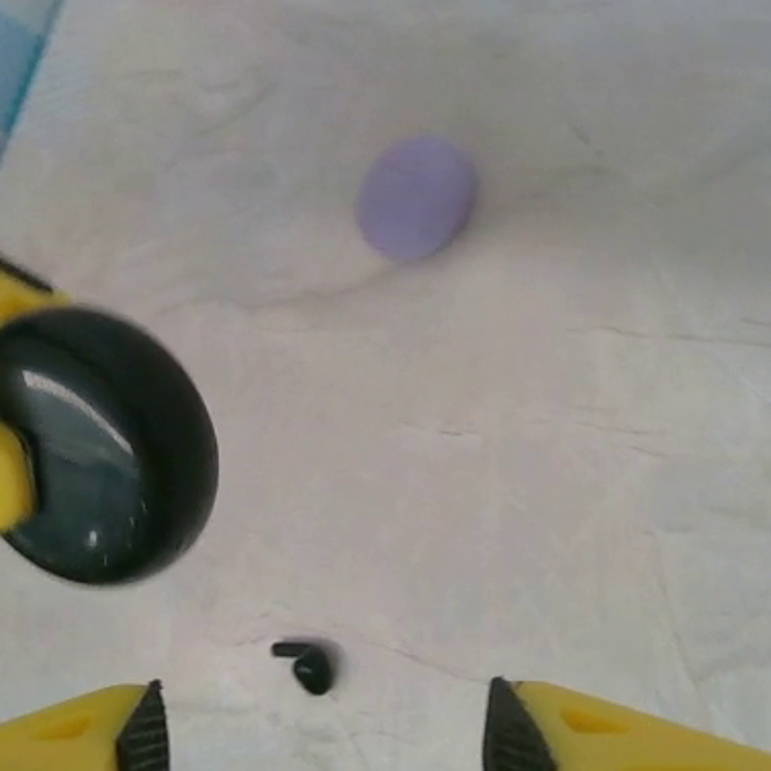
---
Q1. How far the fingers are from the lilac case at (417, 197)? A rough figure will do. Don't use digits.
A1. two hundred fifty-two millimetres

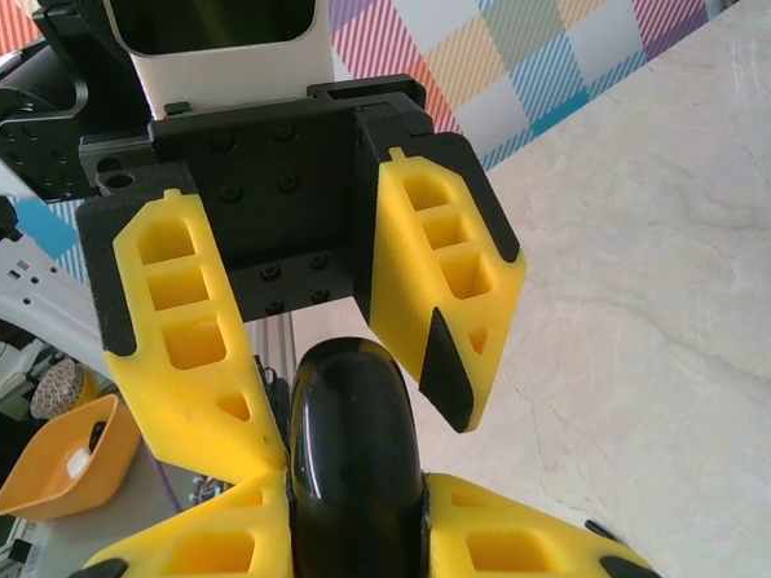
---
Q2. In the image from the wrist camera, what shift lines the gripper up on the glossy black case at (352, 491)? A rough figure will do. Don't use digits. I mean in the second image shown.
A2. one millimetre to the left; nineteen millimetres up

